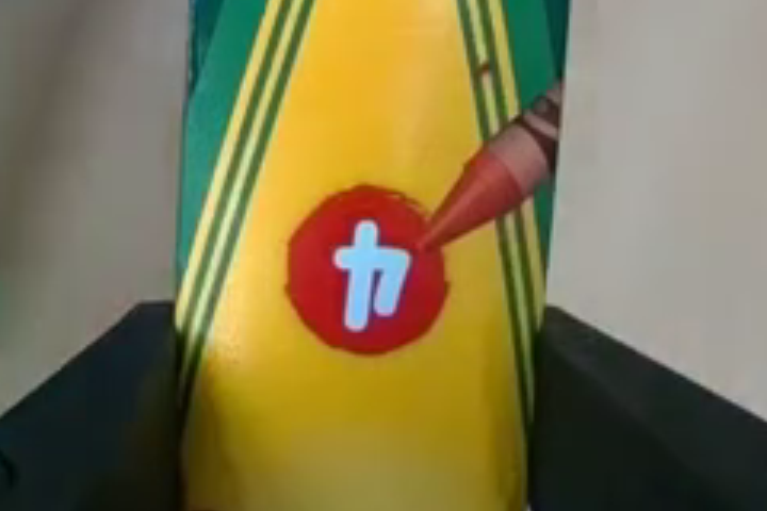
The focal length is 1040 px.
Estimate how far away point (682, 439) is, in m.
0.074
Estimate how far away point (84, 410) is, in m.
0.080
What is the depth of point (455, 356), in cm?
8.6
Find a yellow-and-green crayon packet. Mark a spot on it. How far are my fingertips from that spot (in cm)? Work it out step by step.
Where the fingertips would meet: pixel (342, 368), depth ≈ 11.0 cm
Yellow-and-green crayon packet: pixel (378, 14), depth ≈ 8.7 cm
Ahead = object depth - fingertip depth = 8.7 - 11.0 = -2.3 cm
Right of the fingertips ≈ 0.1 cm
Down from the fingertips ≈ -3.4 cm
Distance = sqrt(ahead^2 + right^2 + down^2) = sqrt((-2.3)^2 + 0.1^2 + (-3.4)^2) = 4.1 cm
